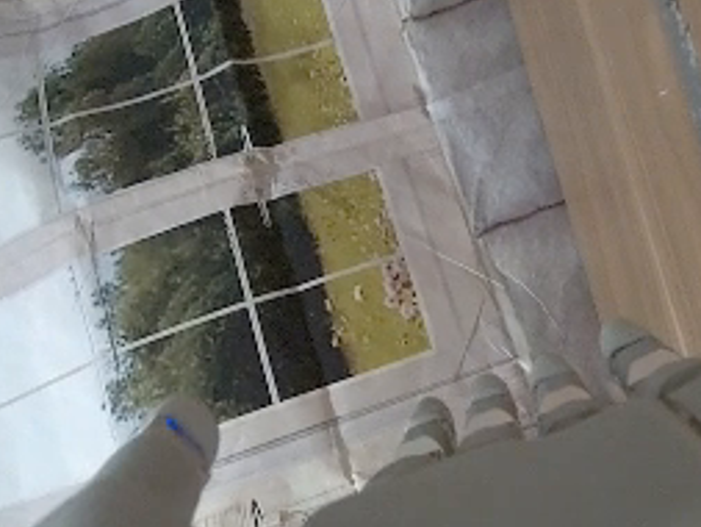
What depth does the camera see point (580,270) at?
Maybe 0.486m.

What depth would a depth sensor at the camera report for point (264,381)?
About 0.466m from the camera.

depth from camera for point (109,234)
I'd estimate 0.505m.

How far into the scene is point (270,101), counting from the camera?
I'd say 0.532m.

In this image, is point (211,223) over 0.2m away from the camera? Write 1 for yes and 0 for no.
1

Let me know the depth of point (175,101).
It's roughly 0.536m from the lens.

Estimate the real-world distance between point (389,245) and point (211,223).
It's about 0.141m.

